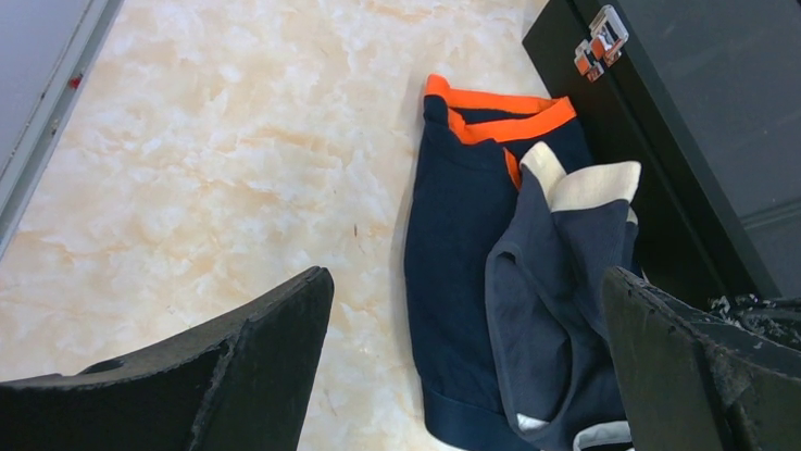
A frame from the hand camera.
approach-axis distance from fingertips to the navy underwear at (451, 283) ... 4.1 inches
